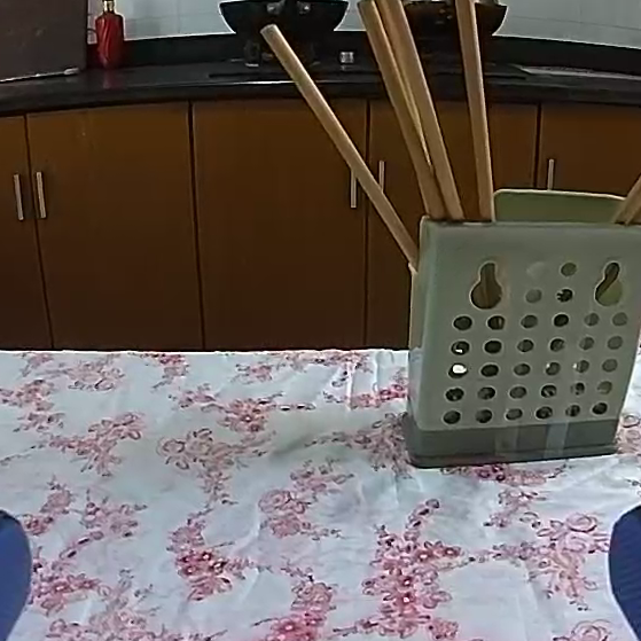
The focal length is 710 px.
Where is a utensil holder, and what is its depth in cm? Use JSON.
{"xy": [528, 306], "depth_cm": 34.2}
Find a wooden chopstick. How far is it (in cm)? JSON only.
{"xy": [317, 100], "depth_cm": 28.4}
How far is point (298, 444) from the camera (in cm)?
40.0
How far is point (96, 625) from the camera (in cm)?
26.4
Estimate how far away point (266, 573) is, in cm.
30.0
